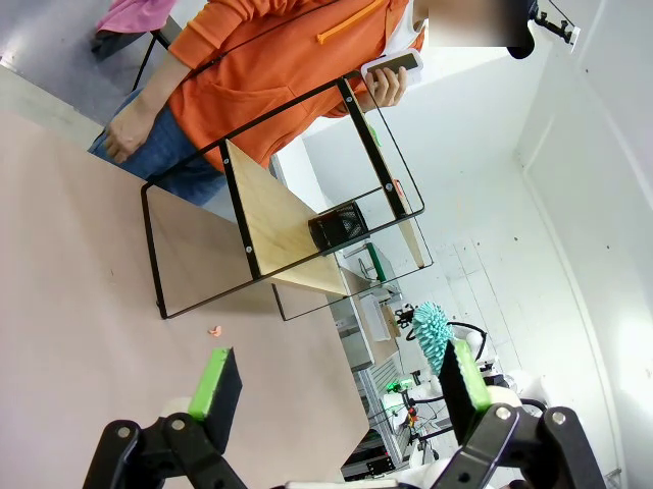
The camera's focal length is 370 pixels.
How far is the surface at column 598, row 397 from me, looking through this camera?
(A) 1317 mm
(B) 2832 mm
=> (B) 2832 mm
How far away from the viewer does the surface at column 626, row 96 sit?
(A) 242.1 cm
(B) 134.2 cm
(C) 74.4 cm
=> (B) 134.2 cm
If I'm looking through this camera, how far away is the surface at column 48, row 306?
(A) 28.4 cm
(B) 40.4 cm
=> (A) 28.4 cm
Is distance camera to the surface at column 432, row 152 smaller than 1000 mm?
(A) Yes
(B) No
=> (B) No
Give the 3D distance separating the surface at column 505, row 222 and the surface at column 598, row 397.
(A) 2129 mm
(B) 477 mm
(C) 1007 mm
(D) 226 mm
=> (A) 2129 mm
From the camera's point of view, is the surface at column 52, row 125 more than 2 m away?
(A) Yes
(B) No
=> (B) No
